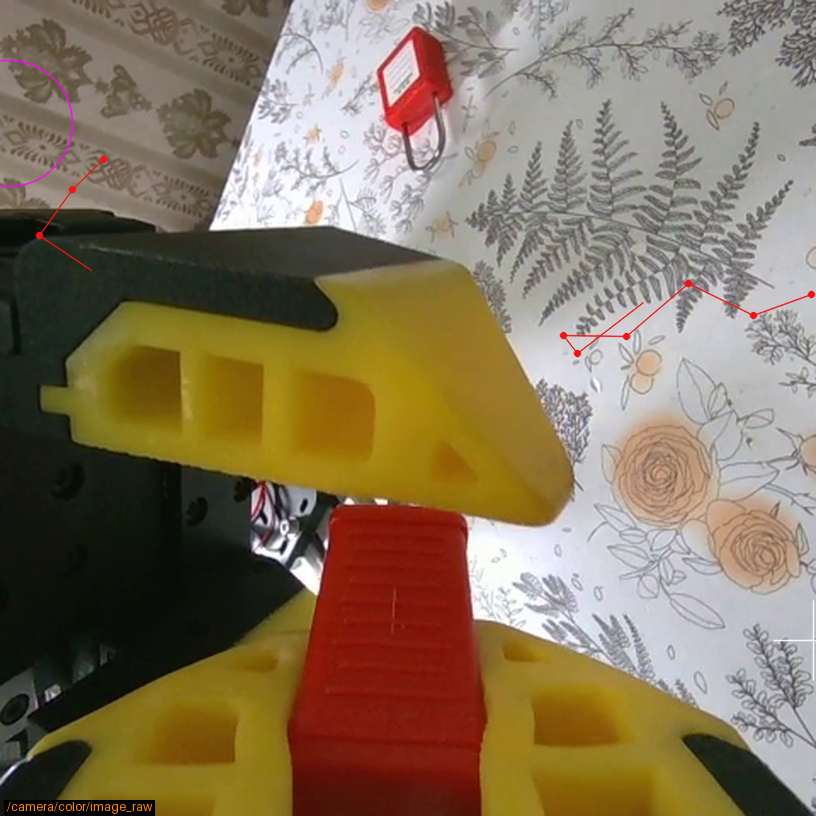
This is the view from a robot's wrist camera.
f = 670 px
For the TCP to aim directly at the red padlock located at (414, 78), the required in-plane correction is 2 centimetres to the right and 8 centimetres up.
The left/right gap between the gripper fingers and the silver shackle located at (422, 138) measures 3 centimetres to the right.
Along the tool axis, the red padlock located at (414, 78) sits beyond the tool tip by 35 centimetres.
